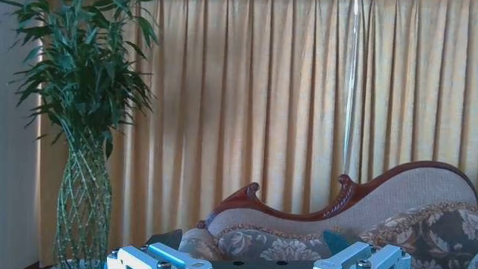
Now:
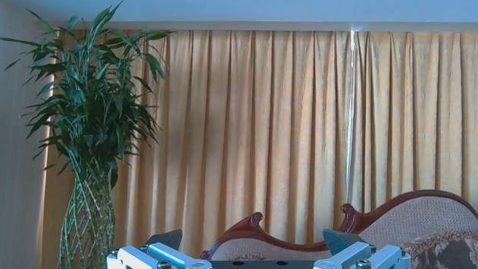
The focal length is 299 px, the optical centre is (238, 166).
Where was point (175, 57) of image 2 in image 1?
[169, 20]
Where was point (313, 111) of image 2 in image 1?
[313, 79]
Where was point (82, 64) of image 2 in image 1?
[71, 27]
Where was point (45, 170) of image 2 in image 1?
[38, 139]
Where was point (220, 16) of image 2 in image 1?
out of view
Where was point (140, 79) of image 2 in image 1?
[133, 45]
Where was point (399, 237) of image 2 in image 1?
[394, 207]
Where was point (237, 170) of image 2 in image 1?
[234, 140]
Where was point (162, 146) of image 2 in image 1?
[157, 115]
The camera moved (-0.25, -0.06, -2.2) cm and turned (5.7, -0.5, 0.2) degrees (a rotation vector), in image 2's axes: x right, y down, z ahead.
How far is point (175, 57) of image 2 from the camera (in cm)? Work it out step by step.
Match in image 1: (169, 20)
Lens distortion: small
Corrected for the turn = (169, 20) rotated by (-5.7, 0.5, -0.2) degrees = (174, 56)
Shift in x = 174 − 175 = -1 px, too small to triangulate
Estimated depth ≈ 250.5 cm
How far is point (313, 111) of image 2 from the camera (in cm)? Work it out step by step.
Match in image 1: (313, 79)
Lens distortion: small
Corrected for the turn = (313, 79) rotated by (-5.7, 0.5, -0.2) degrees = (314, 110)
Shift in x = 314 − 313 = 1 px, too small to triangulate
Estimated depth ≈ 240.7 cm
